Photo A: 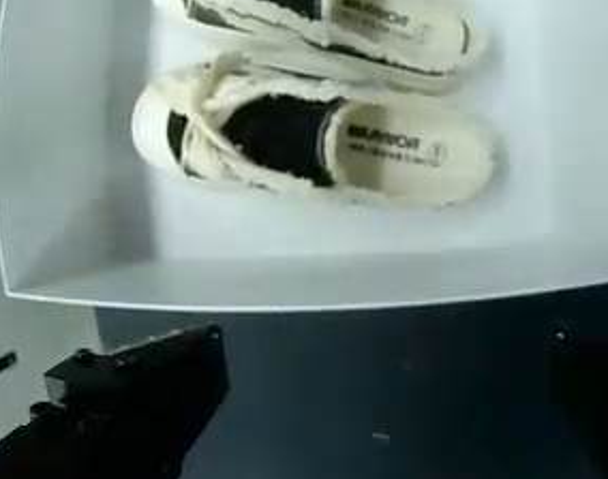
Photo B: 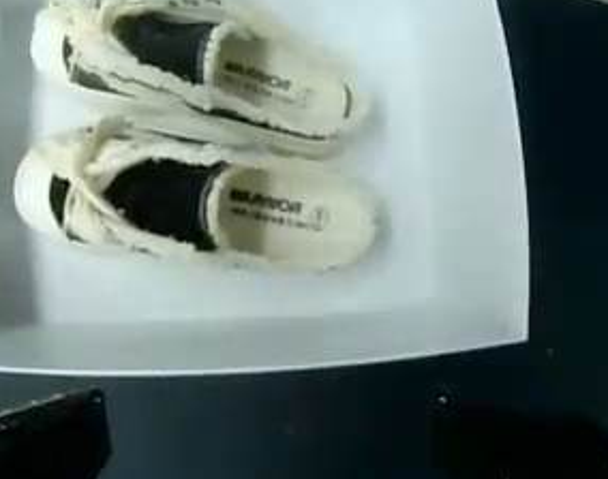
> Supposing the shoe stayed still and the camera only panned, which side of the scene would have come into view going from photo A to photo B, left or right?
Right.
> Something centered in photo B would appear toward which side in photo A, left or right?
Right.
